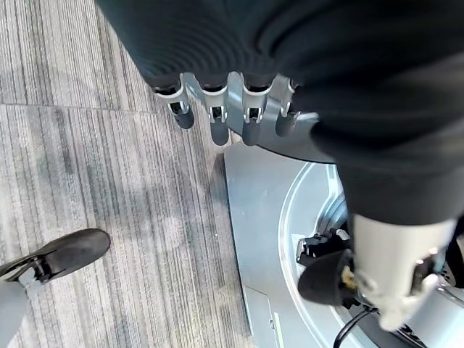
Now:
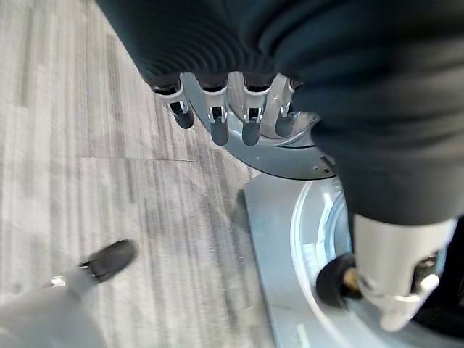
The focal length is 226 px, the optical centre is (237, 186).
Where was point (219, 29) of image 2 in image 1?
on the gripper
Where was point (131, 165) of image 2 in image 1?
[64, 117]
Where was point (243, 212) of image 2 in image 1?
[222, 182]
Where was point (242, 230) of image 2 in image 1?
[219, 204]
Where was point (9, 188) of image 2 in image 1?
out of view
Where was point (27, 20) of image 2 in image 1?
out of view
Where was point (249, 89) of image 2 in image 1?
on the gripper
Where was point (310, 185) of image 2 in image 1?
[313, 168]
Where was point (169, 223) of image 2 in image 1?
[125, 199]
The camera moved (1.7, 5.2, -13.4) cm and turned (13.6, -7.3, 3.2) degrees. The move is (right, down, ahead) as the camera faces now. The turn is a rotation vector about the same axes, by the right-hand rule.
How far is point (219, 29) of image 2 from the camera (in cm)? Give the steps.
Match in image 1: it moves with the camera, so can't triangulate
Estimated depth ≈ 6.0 cm
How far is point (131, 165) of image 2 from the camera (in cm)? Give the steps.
Match in image 1: (64, 117)
Lens distortion: small
Corrected for the turn = (64, 117) rotated by (-13.6, 7.3, -3.2) degrees = (109, 184)
Shift in x = 109 − 131 = -22 px
Pixels from centre = 109 − 237 = -128 px
Depth = (focal length × move right − pixels from centre × move ahead) / shift = (226 × 1.7 − (-128) × (-13.4)) / (-22) = (384.2 − 1715.2) / (-22) = -1331 / (-22) = 60.5 cm
